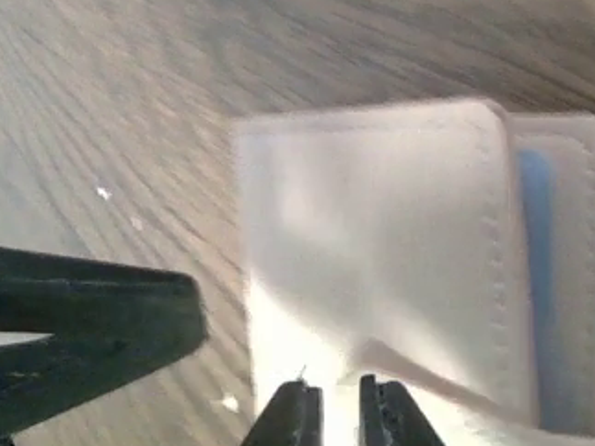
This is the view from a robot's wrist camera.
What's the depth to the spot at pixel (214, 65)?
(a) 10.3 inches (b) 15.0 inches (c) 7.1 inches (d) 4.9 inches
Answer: c
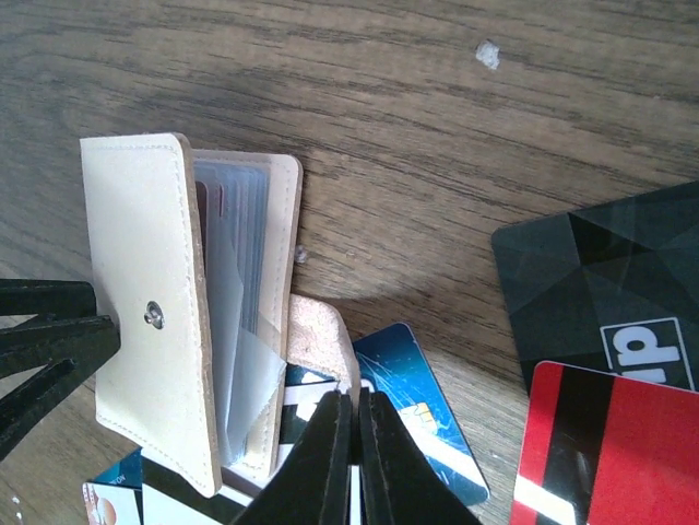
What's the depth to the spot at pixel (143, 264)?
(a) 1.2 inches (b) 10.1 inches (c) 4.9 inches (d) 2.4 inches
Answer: c
